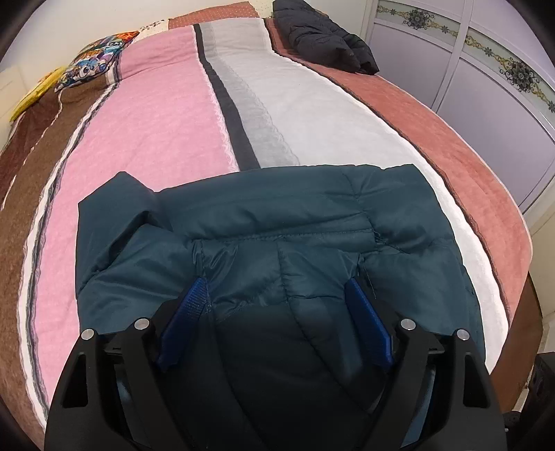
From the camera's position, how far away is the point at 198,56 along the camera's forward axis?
0.63 m

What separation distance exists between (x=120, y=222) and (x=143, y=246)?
28 millimetres

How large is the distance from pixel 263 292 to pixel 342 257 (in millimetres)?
57

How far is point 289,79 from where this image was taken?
0.47m

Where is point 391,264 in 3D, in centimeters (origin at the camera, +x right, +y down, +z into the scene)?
(7.9, 2.5, 12.7)

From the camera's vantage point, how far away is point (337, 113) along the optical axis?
1.230 ft

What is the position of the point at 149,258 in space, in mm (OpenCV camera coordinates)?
(-81, 20, 119)

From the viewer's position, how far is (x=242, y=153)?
28.0 centimetres

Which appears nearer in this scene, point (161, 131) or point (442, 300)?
point (442, 300)

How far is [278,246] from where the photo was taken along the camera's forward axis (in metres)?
0.14

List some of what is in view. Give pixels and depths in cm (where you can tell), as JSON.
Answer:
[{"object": "dark jacket", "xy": [326, 38]}, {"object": "striped bed", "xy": [163, 132], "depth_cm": 30.1}, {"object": "lilac sliding wardrobe", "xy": [486, 76]}, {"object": "teal quilted puffer jacket", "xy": [278, 222], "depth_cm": 14.7}]

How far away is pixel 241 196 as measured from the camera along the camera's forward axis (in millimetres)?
153

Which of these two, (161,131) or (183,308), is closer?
(183,308)

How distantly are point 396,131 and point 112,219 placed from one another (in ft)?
1.60

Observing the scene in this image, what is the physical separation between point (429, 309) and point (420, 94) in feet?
5.07

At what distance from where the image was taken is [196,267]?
0.427ft

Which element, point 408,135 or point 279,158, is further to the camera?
point 408,135

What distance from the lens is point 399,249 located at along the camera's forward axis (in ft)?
0.45
